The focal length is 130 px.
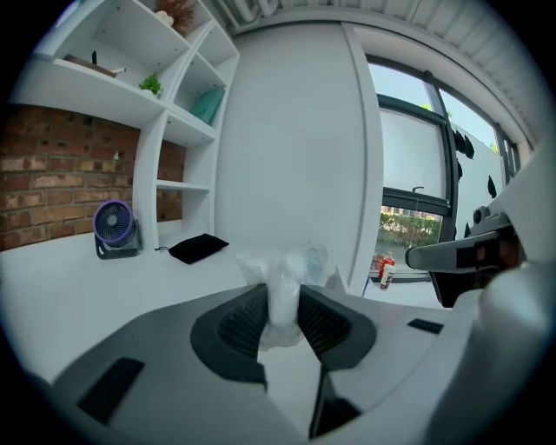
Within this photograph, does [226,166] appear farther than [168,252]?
Yes

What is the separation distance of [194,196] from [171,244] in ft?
0.860

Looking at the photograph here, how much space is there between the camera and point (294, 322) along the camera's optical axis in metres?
0.096

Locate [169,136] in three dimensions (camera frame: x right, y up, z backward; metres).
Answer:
(-0.498, 0.383, -0.424)

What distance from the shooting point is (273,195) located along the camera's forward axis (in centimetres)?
66.6

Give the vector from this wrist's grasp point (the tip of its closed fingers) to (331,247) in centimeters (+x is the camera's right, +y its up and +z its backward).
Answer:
(25.7, -8.4, -54.1)

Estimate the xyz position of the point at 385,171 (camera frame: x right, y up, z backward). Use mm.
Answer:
(802, 378, -813)

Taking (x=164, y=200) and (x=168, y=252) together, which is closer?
(x=168, y=252)

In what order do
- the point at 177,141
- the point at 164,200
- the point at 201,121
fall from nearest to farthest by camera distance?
the point at 201,121 → the point at 177,141 → the point at 164,200

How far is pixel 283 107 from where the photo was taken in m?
0.601

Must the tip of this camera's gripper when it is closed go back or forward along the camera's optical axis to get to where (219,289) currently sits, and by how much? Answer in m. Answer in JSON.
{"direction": "forward", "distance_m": 0.160}

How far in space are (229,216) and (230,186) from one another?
17.2cm

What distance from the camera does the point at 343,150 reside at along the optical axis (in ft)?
1.922

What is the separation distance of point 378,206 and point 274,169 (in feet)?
1.861

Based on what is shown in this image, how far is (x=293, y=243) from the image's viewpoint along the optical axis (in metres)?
0.677

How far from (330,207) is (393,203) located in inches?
24.55

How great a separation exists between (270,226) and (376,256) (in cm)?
89.7

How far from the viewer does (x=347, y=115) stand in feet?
1.819

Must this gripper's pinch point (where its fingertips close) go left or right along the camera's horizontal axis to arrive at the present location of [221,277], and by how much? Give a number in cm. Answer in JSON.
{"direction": "left", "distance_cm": 16.5}

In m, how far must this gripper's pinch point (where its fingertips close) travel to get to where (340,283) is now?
0.348

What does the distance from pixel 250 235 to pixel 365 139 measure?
2.675 ft

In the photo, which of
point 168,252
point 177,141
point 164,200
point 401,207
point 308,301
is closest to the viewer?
point 308,301

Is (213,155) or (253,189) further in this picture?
(253,189)

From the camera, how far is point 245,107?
63.2cm

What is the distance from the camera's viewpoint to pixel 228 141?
669 mm

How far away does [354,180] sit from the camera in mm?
596

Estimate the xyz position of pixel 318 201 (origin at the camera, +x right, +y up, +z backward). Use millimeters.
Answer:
(189, 98, -635)
